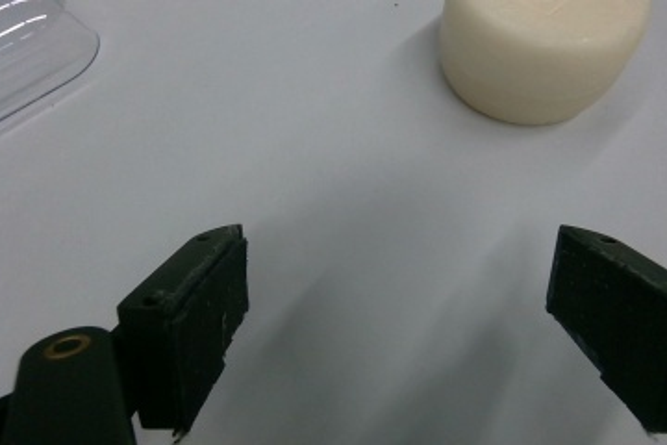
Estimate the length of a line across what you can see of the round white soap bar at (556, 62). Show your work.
Real size ≈ 5.8 cm
Opposite edges: (441, 62), (625, 62)
Apparent size = 625 - 441 = 184 px
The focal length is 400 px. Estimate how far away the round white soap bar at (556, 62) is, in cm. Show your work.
Distance = focal length · real size / apparent size = 400 · 5.8 / 184 = 12.6 cm
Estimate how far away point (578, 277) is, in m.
0.084
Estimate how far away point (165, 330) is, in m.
0.062
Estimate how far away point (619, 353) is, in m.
0.074
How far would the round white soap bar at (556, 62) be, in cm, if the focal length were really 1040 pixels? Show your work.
Distance = focal length · real size / apparent size = 1040 · 5.8 / 184 = 32.8 cm
